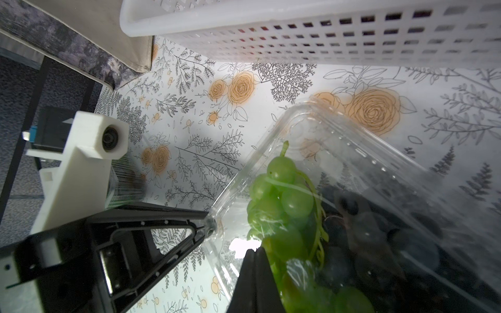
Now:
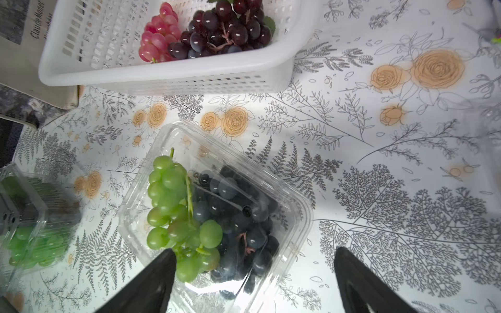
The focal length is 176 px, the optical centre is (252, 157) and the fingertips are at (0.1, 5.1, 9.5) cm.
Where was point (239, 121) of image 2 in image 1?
[380, 112]
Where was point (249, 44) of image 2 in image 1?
out of view
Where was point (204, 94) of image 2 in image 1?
[317, 64]
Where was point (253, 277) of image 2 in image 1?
out of view
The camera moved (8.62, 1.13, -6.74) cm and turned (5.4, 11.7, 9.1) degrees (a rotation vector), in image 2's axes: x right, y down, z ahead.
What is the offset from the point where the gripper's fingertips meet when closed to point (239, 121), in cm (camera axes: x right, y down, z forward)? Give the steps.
Same point in image 1: (380, 112)
Lens distortion: small
With the camera's turn undone = (380, 112) rotated by (-5.4, -11.7, -9.1) degrees = (324, 119)
Parallax in x = 324 - 239 = 85 px
Pixels from centre = 324 - 252 = 72 px
Depth = (focal length * move right - pixels from centre * move ahead) / parallax = (176 * 8.62 - 72 * (-6.74)) / 85 = (1517.12 - (-485.28)) / 85 = 2002.4 / 85 = 23.6 cm
Right of the camera: about -1.7 cm
Down from the camera: about -4.6 cm
Offset = (right, down, depth) - fingertips = (-1.7, -4.6, 23.6) - (0.1, 5.1, 9.5) = (-1.8, -9.7, 14.1) cm
Between the fingers? no
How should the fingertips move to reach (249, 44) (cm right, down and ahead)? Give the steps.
Same point in image 1: out of view, so can't triangulate
Depth by eye: about 20.2 cm
Right of the camera: about -0.3 cm
Down from the camera: about -12.2 cm
Offset = (right, down, depth) - fingertips = (-0.3, -12.2, 20.2) - (0.1, 5.1, 9.5) = (-0.4, -17.3, 10.7) cm
Between the fingers? no
